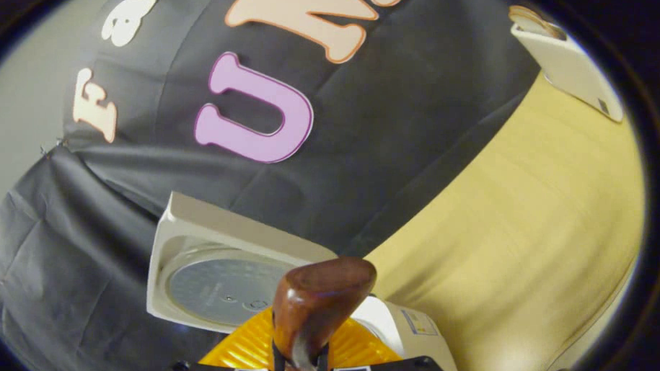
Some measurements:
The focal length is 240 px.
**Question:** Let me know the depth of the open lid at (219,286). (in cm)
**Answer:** 21.7 centimeters from the camera.

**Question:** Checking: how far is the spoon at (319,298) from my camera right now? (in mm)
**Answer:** Roughly 66 millimeters from the viewpoint.

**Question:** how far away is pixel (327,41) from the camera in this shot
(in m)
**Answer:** Maybe 0.409 meters.

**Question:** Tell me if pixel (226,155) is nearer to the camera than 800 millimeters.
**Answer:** yes

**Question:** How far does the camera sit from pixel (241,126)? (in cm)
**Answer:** It's about 48.7 centimeters away.

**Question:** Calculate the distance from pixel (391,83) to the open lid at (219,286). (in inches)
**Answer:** approx 20.9 inches

